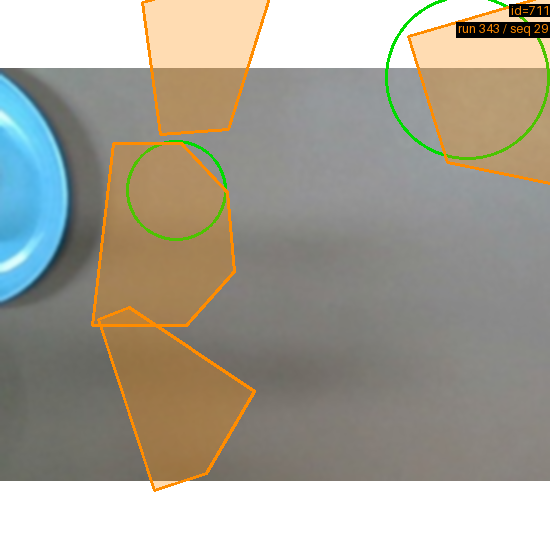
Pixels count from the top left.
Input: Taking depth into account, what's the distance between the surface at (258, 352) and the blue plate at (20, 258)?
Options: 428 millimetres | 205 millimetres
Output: 205 millimetres
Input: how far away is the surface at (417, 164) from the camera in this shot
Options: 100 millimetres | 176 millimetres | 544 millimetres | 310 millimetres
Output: 544 millimetres
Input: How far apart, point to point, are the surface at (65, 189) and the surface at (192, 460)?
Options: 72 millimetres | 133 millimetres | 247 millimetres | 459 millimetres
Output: 247 millimetres
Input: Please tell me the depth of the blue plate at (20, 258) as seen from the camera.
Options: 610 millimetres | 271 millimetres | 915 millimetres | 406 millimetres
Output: 610 millimetres
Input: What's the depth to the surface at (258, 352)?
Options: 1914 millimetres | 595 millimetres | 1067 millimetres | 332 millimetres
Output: 595 millimetres
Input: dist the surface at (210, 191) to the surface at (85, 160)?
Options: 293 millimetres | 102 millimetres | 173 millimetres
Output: 102 millimetres
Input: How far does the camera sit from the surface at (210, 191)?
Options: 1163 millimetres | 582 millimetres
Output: 582 millimetres
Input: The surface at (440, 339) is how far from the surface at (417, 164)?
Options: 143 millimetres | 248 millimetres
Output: 143 millimetres
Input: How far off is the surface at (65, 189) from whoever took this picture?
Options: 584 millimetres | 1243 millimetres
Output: 584 millimetres
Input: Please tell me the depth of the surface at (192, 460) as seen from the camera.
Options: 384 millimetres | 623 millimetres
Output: 623 millimetres
